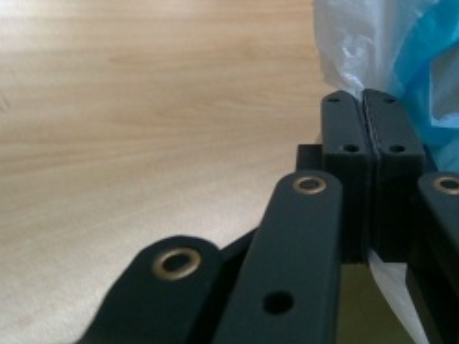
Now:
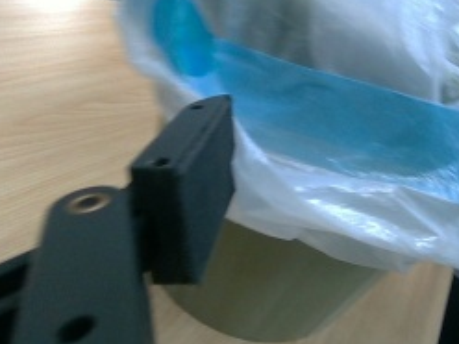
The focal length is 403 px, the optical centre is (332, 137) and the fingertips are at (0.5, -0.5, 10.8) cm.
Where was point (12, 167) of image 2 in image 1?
[147, 162]
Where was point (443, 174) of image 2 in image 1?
out of view
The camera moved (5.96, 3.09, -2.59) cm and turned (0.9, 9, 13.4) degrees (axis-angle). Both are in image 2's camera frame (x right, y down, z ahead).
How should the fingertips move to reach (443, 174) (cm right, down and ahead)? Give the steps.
In image 1: out of view, so can't triangulate
Estimated depth ≈ 13.7 cm
Right of the camera = (x − centre x) × depth / focal length = (443 − 332) × 13.7 / 403 = 3.8 cm
Down from the camera = (y − centre y) × depth / focal length = (174 − 137) × 13.7 / 403 = 1.3 cm
Offset = (right, down, depth) − fingertips = (3.8, 1.3, 13.7) − (0.5, -0.5, 10.8) = (3.3, 1.8, 2.9) cm
Would closing now pinch that exact spot? no
